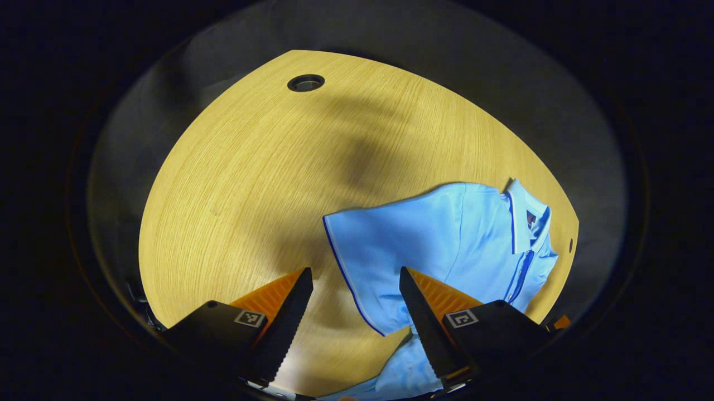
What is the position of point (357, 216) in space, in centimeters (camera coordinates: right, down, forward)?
(0.1, 1.1, 16.3)

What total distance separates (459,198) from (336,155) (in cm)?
14.6

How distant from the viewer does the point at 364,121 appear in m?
0.193

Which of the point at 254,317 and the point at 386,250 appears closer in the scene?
the point at 254,317

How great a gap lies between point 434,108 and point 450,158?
100 millimetres

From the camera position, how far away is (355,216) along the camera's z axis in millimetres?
163

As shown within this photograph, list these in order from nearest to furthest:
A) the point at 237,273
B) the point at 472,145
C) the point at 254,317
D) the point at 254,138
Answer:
the point at 254,317
the point at 237,273
the point at 254,138
the point at 472,145

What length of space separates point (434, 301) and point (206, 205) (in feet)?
0.781

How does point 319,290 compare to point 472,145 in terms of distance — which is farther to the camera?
point 472,145

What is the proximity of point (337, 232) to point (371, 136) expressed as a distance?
0.413ft

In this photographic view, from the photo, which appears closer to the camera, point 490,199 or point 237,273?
point 237,273

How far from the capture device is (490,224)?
0.177 metres

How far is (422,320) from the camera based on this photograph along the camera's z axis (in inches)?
3.21

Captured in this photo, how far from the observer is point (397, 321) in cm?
14.0

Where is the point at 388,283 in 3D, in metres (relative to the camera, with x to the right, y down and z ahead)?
(0.029, 0.083, 0.151)

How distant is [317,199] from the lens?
17.0cm

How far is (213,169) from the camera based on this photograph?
15.8 cm

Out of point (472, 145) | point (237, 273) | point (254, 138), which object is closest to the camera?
point (237, 273)

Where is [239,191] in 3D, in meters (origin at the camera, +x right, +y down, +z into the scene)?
(-0.125, -0.016, 0.159)

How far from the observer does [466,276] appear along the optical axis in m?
0.162

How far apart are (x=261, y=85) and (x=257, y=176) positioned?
0.189 m

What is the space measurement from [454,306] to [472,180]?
18.4 centimetres

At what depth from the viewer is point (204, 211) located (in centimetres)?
14.8
